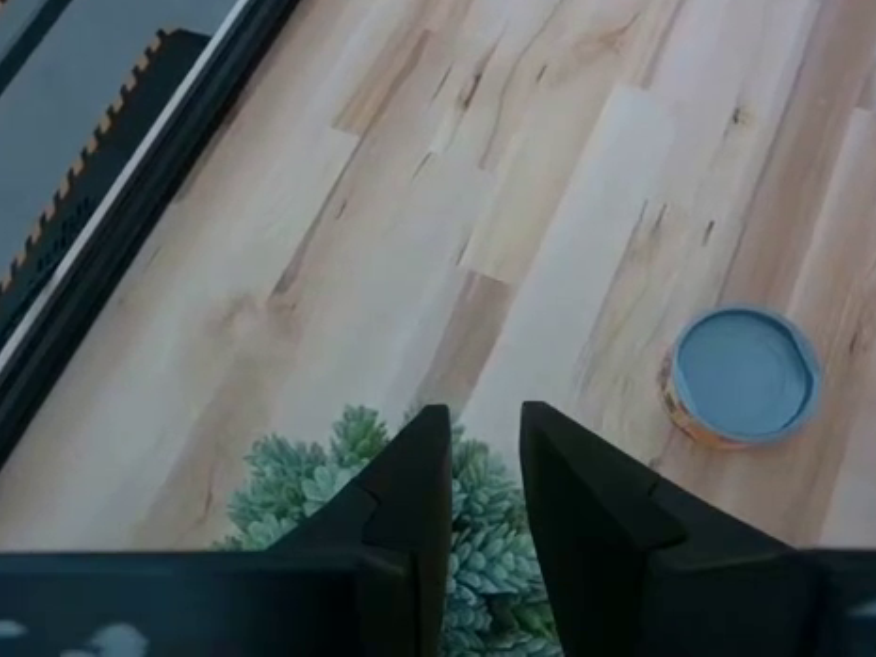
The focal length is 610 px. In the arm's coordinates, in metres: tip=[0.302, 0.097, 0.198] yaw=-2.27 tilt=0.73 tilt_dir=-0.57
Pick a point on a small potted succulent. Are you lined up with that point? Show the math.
Small potted succulent: pixel (490, 546)
Where the gripper would land if it went straight down: (495, 492)
Offset right in the picture ~ -0.003 m
Offset up in the picture ~ -0.017 m
Picture right, in the arm's axes = (cos(yaw), sin(yaw)) = (cos(-2.27), sin(-2.27)) = (-0.644, -0.765)
Picture up, in the arm's axes = (-sin(yaw), cos(yaw)) = (0.765, -0.644)
Move = offset right * picture right + offset up * picture up = -0.003 * (-0.644, -0.765) + (-0.017) * (0.765, -0.644) = (-0.011, 0.013) m
Goal = tip + move = (0.302, 0.097) + (-0.011, 0.013) = (0.291, 0.110) m
Length of the move = sqrt((-0.011)**2 + 0.013**2) = 0.017 m
Lined up (within 0.02 m)? 0.017 < 0.02, so yes
